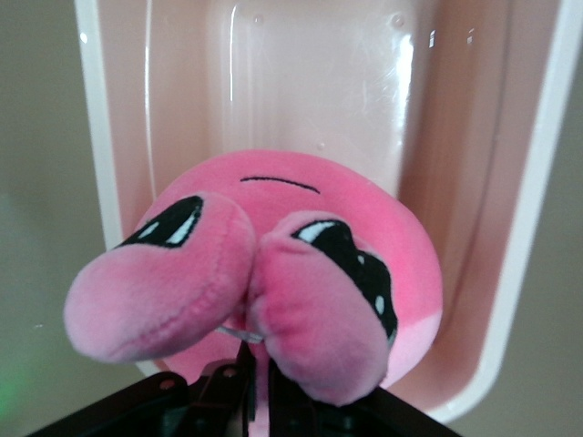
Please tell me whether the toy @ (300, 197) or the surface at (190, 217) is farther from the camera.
the toy @ (300, 197)

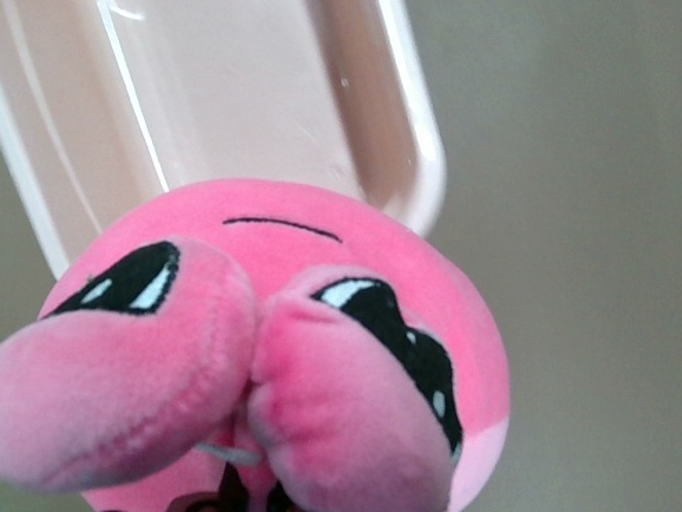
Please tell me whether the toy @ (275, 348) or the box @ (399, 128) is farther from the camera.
the box

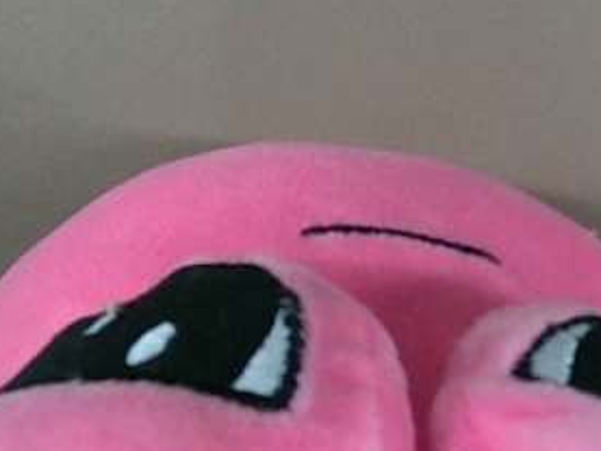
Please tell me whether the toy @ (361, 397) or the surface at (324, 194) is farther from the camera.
the surface at (324, 194)

